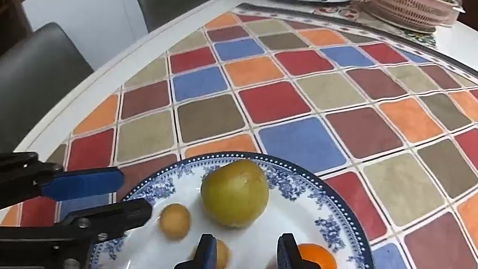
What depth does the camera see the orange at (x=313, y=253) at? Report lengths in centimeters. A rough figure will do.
I'd say 15 centimeters.
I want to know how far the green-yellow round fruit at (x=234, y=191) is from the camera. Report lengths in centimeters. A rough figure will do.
17 centimeters from the camera.
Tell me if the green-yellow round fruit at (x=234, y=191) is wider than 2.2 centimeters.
yes
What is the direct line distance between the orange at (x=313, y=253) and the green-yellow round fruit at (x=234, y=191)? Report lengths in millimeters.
~65 millimeters
